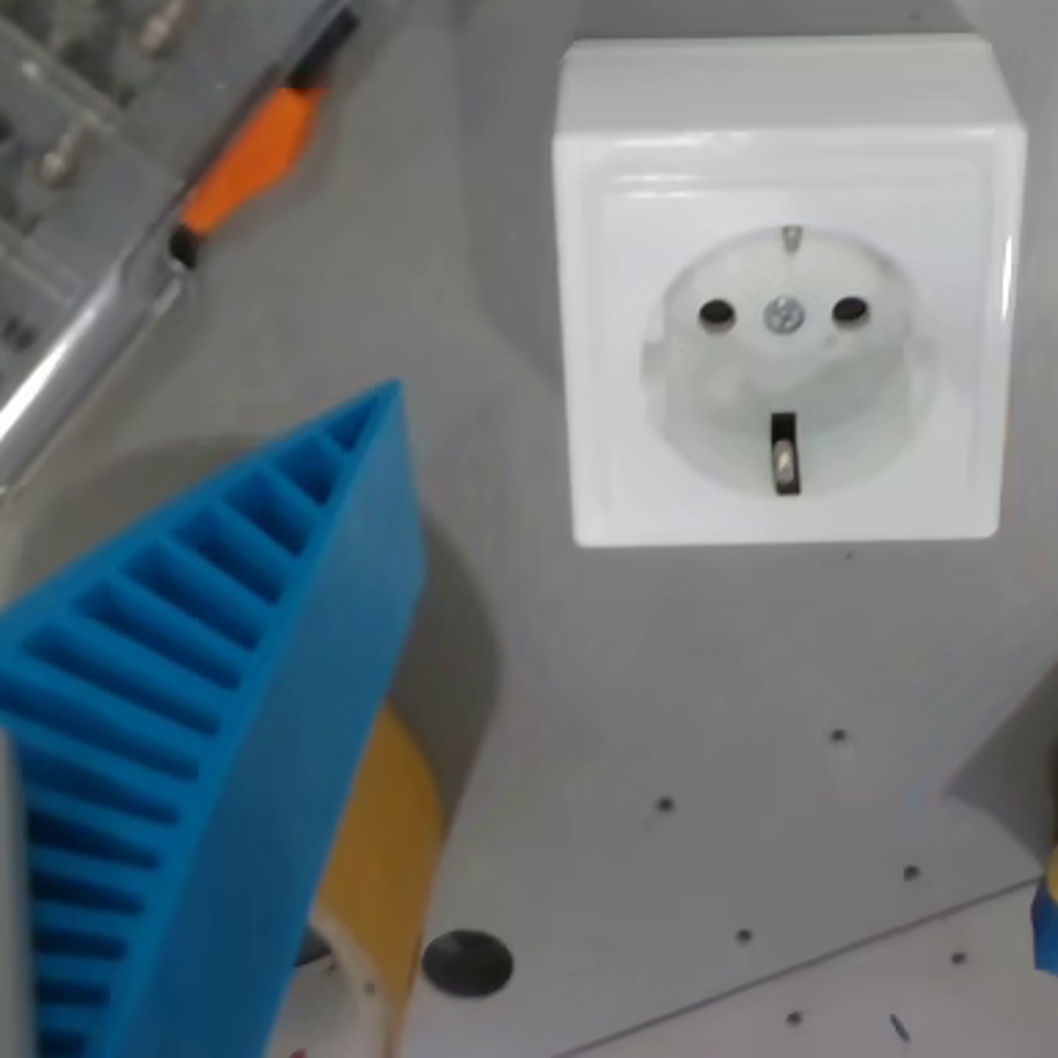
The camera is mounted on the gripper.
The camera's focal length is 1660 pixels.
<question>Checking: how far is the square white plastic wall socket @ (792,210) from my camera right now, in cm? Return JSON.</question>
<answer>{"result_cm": 21.4}</answer>
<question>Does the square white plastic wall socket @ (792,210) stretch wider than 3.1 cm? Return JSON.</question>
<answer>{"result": true}</answer>
